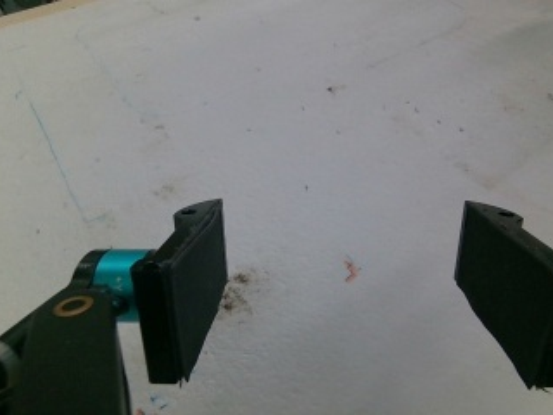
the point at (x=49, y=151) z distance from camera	10 in
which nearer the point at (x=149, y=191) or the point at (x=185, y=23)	the point at (x=149, y=191)
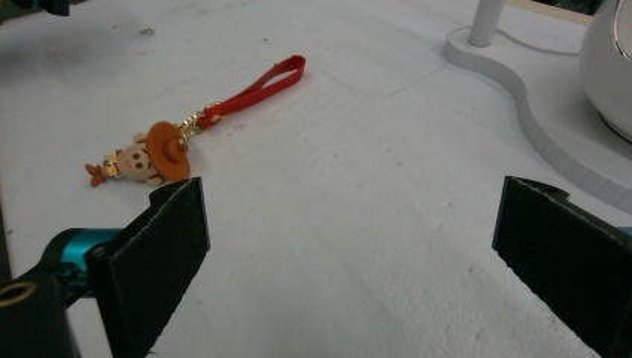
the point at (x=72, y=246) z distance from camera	3 in
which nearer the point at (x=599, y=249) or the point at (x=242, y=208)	the point at (x=599, y=249)
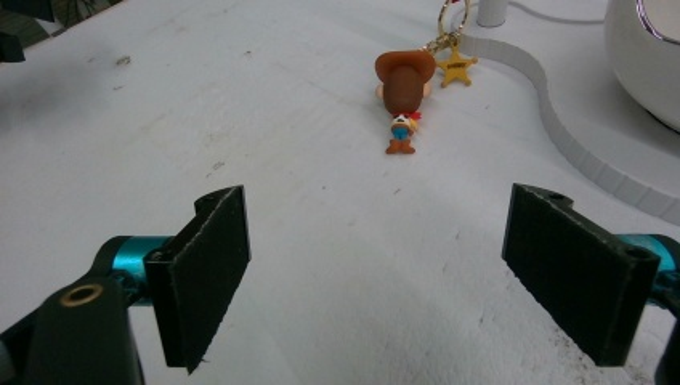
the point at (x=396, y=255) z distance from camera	7 in
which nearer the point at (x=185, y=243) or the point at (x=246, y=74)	the point at (x=185, y=243)
